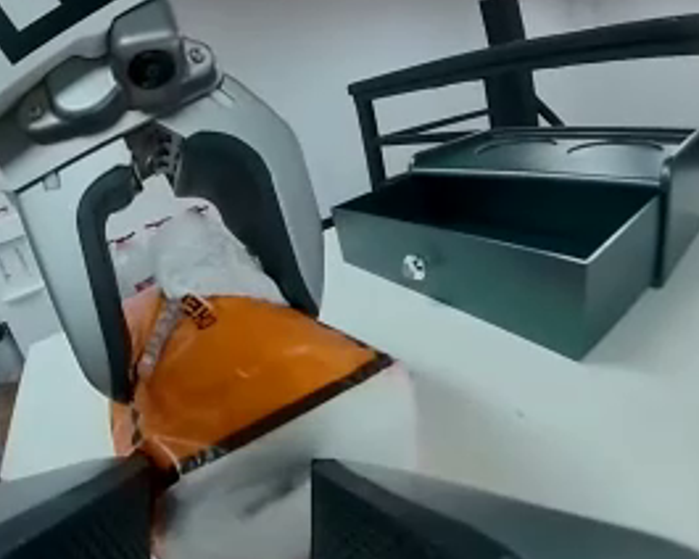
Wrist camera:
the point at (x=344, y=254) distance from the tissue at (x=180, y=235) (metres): 0.250
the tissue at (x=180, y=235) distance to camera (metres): 0.163
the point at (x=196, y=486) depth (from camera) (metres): 0.090
